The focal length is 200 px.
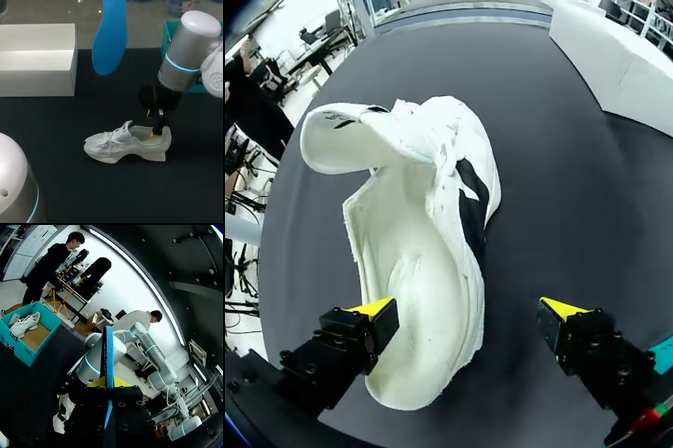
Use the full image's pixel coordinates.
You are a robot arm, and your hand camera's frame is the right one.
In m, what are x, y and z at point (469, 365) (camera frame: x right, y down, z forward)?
(0.018, 0.148, 0.166)

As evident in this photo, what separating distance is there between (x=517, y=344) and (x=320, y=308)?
252 mm

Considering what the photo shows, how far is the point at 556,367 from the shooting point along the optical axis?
0.481 ft

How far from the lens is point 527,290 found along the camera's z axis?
0.178 meters

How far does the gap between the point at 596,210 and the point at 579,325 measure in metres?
0.183

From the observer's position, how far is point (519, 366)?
6.17 inches

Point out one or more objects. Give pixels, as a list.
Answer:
- shoe (421, 243)

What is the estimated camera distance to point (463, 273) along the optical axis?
4.48 inches

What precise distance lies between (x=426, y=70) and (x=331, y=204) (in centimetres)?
30.5

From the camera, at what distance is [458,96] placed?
0.862 feet

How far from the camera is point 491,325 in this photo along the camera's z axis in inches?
6.87

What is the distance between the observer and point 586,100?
230 millimetres

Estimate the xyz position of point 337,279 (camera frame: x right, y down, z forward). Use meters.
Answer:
(-0.145, 0.069, 0.215)

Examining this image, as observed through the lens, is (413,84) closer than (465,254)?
No

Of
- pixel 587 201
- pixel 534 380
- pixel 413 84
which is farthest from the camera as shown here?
pixel 413 84

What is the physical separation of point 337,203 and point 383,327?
21.2 centimetres

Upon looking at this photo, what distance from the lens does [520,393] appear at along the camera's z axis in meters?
0.146

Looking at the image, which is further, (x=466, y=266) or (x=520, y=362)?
(x=520, y=362)
